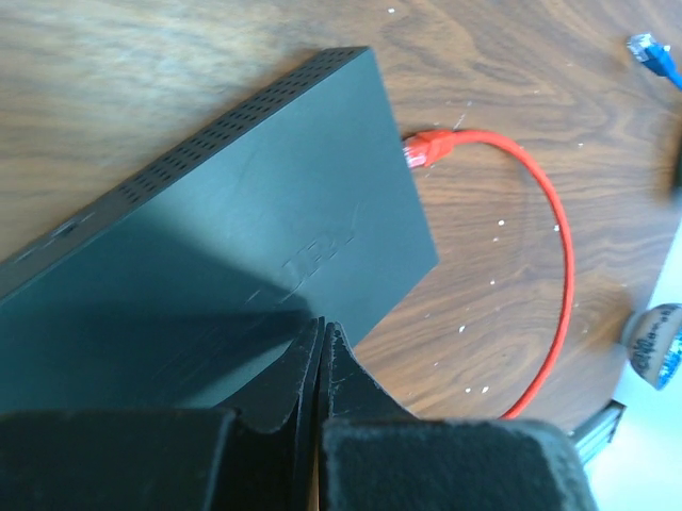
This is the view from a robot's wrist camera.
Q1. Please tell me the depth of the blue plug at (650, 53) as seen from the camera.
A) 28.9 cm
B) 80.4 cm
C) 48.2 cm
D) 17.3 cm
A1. A

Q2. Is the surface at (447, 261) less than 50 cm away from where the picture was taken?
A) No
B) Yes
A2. B

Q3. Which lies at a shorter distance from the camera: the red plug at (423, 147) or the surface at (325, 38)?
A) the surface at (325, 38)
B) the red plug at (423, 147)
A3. A

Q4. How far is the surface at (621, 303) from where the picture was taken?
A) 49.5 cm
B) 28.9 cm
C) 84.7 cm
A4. A

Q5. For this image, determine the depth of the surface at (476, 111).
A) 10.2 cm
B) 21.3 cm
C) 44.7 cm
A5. B

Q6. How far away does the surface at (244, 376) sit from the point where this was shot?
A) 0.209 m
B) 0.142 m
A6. B

